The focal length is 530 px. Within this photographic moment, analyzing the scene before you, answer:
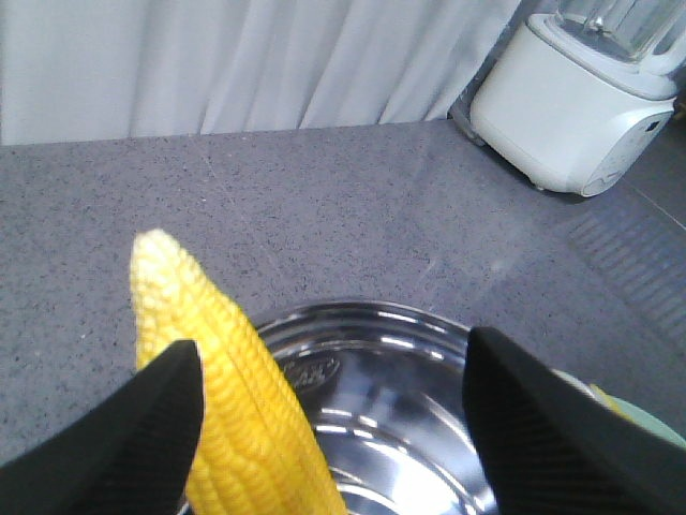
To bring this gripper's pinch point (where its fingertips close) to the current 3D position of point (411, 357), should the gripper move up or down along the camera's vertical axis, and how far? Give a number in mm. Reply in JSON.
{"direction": "down", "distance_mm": 40}

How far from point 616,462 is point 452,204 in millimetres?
571

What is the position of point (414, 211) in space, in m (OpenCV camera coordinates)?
(0.093, -0.026, 0.589)

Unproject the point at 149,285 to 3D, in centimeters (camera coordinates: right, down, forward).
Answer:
(-5.2, 1.5, 15.3)

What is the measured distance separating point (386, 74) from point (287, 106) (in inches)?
5.45

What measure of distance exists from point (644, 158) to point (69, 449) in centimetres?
106.1

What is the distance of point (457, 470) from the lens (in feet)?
0.96

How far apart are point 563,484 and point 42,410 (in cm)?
32.4

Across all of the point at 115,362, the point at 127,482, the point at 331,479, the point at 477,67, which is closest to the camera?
the point at 127,482

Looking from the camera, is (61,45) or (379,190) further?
(379,190)

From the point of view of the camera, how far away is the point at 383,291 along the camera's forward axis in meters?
0.49

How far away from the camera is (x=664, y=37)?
65.7cm

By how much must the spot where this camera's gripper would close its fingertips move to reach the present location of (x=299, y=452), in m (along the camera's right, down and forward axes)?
(-0.010, 0.041, 0.054)

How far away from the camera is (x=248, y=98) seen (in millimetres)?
551

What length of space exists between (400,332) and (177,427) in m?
0.21

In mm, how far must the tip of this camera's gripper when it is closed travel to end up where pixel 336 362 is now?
175

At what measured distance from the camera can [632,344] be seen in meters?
0.55

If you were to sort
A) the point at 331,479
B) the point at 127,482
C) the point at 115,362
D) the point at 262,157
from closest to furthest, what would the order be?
the point at 127,482 → the point at 331,479 → the point at 115,362 → the point at 262,157

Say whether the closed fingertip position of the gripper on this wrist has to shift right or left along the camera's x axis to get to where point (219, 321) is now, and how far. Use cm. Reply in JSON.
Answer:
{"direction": "left", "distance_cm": 3.4}

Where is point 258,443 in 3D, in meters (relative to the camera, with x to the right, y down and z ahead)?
(-0.022, 0.063, 0.162)

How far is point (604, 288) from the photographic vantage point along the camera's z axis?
610 mm

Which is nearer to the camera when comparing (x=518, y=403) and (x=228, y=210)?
(x=518, y=403)

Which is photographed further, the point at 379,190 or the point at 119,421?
the point at 379,190

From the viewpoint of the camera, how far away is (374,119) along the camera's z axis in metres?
0.69

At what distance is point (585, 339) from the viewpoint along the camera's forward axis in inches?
21.07

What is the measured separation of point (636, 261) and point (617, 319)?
138 millimetres

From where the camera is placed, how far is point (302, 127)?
626mm
